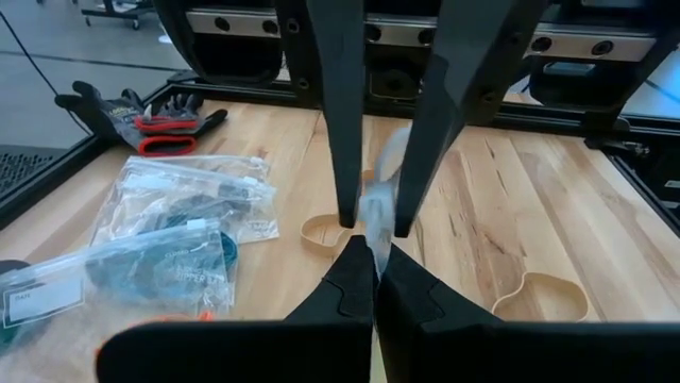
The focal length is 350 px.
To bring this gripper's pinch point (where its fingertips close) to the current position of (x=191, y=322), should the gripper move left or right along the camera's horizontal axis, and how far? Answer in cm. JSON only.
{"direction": "left", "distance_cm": 2.6}

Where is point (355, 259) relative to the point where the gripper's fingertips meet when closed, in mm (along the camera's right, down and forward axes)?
(-7, -3, -22)

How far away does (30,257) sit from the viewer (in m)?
0.324

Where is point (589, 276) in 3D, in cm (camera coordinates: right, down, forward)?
(24.7, 8.2, 34.2)

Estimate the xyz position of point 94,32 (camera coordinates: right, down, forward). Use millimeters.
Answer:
(-2446, -1592, 3343)

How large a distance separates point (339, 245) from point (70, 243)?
269mm

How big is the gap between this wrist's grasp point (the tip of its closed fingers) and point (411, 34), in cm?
8.2

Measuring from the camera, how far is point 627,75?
130 mm

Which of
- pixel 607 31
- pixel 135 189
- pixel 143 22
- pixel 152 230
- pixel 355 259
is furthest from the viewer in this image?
pixel 143 22

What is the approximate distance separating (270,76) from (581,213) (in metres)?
0.424

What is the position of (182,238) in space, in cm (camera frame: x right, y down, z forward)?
(-13.9, 3.8, 29.6)

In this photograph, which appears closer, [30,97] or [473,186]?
[473,186]

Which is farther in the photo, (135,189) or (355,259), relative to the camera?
(135,189)

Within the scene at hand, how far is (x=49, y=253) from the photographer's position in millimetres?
328

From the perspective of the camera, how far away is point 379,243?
95mm

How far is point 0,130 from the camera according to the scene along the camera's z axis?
1.884 metres

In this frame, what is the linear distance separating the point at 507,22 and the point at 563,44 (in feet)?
0.115

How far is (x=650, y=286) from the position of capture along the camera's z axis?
33.4cm

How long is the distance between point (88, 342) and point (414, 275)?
0.990ft

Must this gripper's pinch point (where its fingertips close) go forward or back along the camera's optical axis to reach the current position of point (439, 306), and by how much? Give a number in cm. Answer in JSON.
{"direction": "back", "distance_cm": 4.6}

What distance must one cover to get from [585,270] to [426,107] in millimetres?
350

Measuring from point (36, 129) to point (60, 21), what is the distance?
2.501 meters

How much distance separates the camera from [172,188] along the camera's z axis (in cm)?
35.8

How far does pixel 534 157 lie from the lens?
52.2 cm

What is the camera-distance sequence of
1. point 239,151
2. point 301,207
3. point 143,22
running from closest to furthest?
point 301,207 → point 239,151 → point 143,22

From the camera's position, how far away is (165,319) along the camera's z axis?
0.277 m
